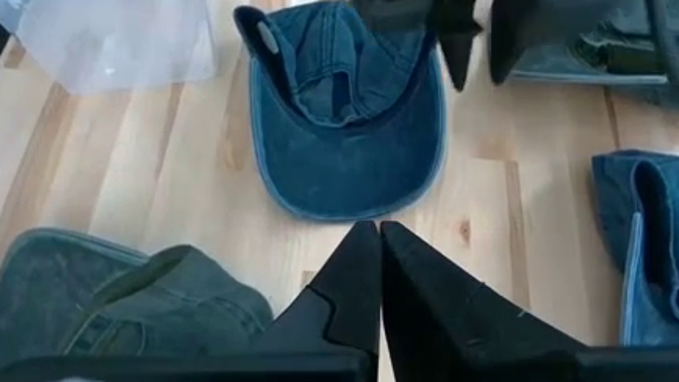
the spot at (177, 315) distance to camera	345 millimetres
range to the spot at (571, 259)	407 millimetres
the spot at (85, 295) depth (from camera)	361 millimetres
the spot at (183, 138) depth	448 millimetres
